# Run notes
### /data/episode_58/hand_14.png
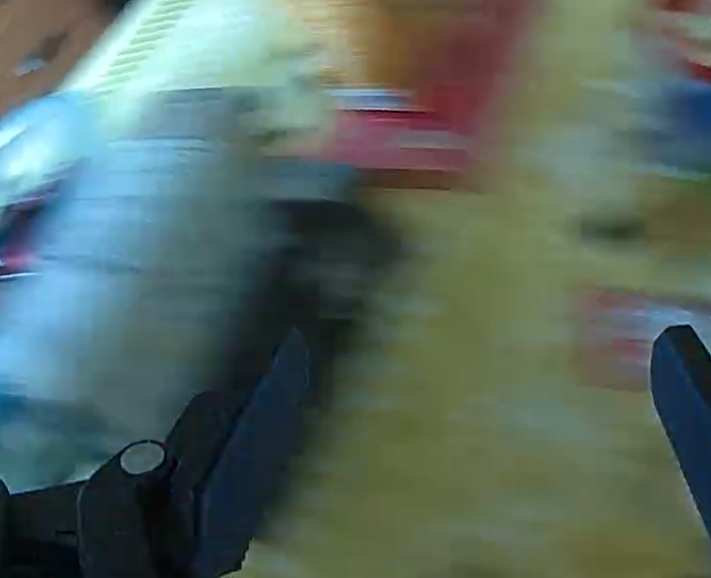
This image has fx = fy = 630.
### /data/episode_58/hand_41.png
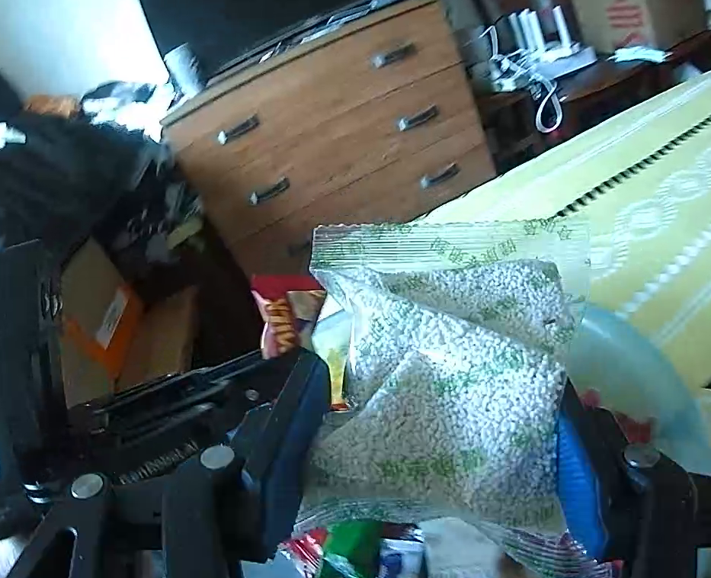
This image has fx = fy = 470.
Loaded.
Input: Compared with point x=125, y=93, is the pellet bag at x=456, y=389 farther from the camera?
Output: no
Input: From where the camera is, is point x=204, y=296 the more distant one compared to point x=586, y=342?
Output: yes
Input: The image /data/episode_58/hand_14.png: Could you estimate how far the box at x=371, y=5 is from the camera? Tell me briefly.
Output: Roughly 30.2 cm from the viewpoint.
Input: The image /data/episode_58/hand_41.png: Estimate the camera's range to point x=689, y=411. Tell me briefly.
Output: Around 21.7 cm.
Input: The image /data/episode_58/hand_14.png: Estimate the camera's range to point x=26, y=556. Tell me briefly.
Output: Around 7.7 cm.
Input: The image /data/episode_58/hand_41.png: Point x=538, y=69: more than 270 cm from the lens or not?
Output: no
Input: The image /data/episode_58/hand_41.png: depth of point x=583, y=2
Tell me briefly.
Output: Estimated at 124.4 cm.
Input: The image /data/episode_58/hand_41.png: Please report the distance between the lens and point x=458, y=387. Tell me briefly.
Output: 9.3 cm from the camera.
